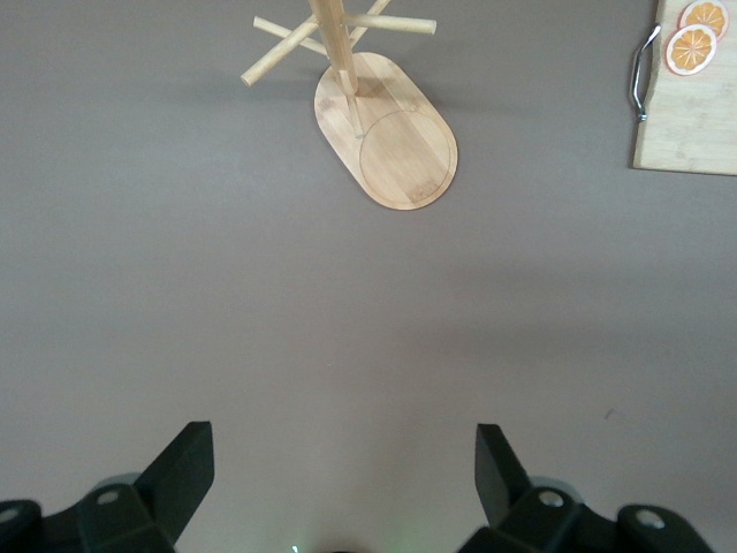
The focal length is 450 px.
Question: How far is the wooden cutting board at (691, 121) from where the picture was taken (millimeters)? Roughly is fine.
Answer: 571 millimetres

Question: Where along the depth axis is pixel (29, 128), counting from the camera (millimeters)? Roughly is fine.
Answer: 602 millimetres

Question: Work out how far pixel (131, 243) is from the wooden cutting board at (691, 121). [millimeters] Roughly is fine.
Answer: 768 millimetres

